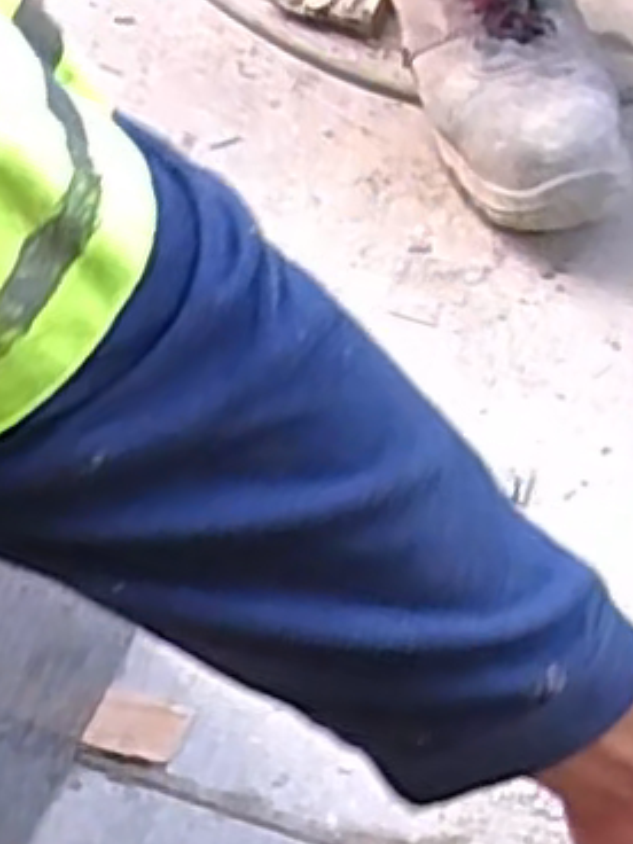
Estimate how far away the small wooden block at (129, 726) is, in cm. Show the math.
Opposite edges: (92, 715), (182, 744)
True size ≈ 4.4 cm
Apparent size = √((182 - 92)² + (744 - 715)²) = 95 px
Focal length ≈ 1340 px
Distance = focal length × true size / apparent size = 1340 × 4.4 / 95 = 62.1 cm
